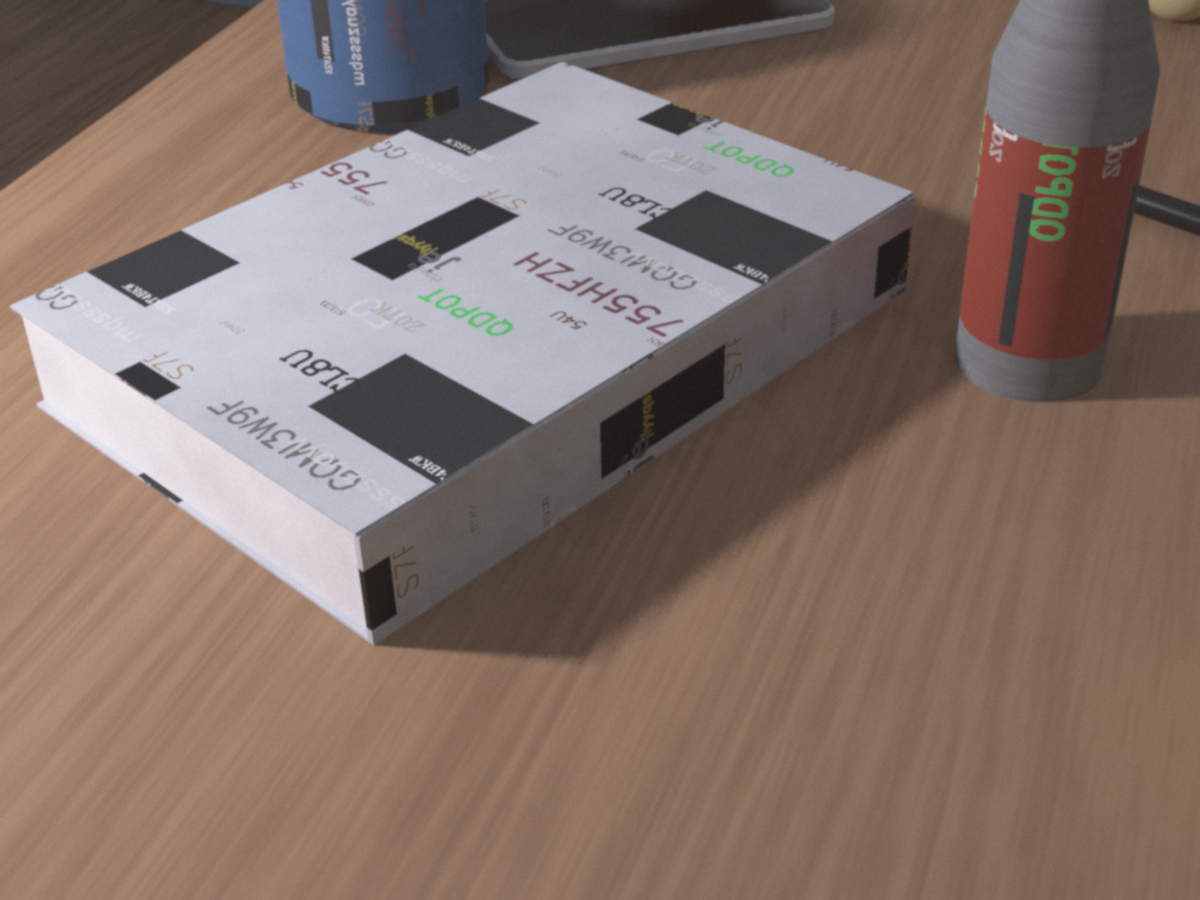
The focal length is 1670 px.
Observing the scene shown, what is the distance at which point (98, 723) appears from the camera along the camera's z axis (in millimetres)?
390

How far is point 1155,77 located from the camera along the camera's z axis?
1.435 ft

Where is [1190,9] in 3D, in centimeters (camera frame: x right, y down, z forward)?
(24.6, -18.3, 69.4)

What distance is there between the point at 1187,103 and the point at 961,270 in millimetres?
165

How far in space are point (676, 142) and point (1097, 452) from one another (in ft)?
0.570

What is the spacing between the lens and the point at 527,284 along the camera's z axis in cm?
47.8

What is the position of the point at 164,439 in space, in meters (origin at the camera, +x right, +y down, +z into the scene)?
(-0.116, -0.003, 0.446)

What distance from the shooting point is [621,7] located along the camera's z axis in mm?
715

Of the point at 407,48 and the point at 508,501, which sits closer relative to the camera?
the point at 508,501

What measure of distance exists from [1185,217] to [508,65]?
271mm

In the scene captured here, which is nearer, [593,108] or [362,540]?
[362,540]

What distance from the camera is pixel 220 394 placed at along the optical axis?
0.436m

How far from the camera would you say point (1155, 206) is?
22.28 inches

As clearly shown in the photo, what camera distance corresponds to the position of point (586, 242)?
1.630ft

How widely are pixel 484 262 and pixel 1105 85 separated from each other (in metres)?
0.179

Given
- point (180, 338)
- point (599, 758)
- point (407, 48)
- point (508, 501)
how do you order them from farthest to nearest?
1. point (407, 48)
2. point (180, 338)
3. point (508, 501)
4. point (599, 758)

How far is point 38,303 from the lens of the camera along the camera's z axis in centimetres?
47.5
